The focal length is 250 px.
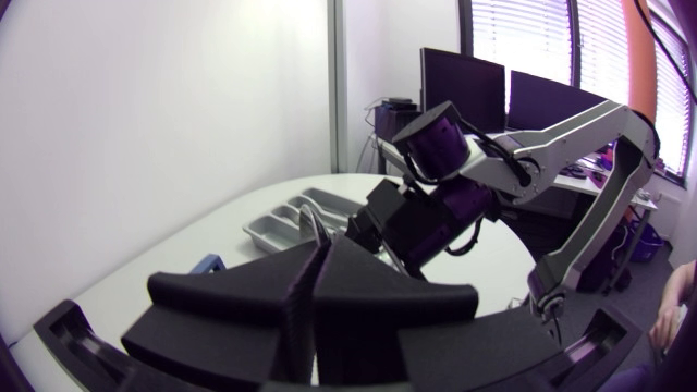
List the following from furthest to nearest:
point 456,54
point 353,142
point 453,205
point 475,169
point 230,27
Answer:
point 353,142 → point 456,54 → point 230,27 → point 453,205 → point 475,169

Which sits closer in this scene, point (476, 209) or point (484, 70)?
point (476, 209)

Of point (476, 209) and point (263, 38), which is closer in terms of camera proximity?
point (476, 209)

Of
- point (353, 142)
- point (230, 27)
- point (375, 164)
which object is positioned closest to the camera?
point (230, 27)

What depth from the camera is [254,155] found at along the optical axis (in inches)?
36.27

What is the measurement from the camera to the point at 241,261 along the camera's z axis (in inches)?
21.56

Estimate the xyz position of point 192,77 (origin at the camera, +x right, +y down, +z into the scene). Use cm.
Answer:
(-44.5, -30.5, 61.3)

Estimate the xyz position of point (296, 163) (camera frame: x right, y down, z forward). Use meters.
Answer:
(-0.199, -0.066, 1.171)

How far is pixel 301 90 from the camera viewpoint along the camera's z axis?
108.5cm

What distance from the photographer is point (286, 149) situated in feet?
3.573

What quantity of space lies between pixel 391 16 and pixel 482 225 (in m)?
1.943

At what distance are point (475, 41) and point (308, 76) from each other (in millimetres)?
1699

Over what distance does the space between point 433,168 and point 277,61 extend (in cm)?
90.6

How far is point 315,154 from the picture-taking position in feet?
4.242

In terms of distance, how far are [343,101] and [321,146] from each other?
425 mm

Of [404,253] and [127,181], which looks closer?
[404,253]

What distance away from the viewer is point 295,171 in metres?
1.175

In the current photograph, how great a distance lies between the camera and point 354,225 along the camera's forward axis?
273 millimetres

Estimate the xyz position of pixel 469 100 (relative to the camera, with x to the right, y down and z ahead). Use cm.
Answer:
(72.3, -42.3, 117.3)

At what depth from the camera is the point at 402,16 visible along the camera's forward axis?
5.795ft

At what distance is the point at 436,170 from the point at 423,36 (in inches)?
81.89

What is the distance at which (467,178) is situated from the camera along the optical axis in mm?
216

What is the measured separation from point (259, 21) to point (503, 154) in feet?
3.077
